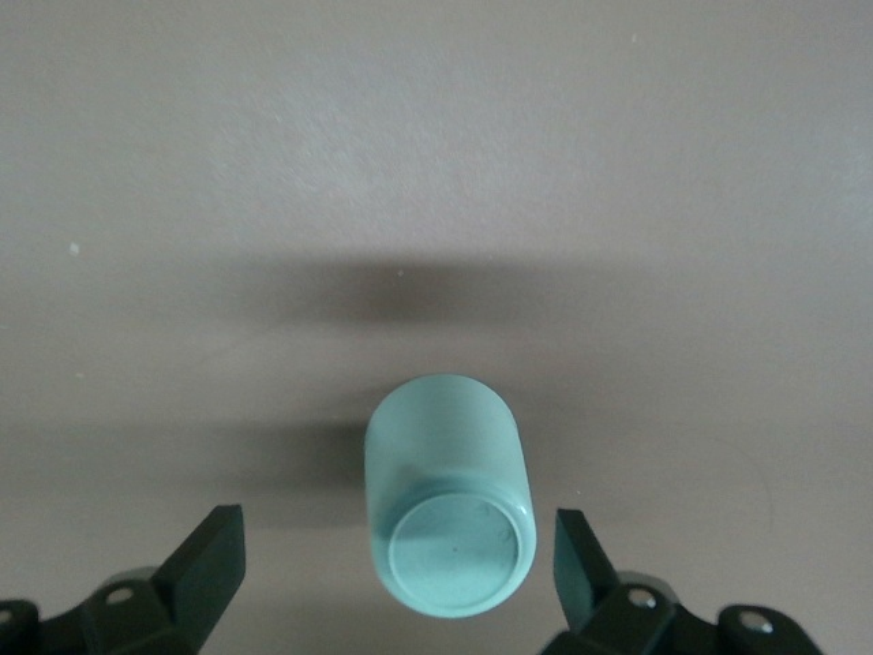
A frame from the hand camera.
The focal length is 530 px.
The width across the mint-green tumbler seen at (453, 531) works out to 2.2 inches.
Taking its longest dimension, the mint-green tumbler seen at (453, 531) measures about 3.9 inches.
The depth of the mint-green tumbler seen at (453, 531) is 6.6 inches.
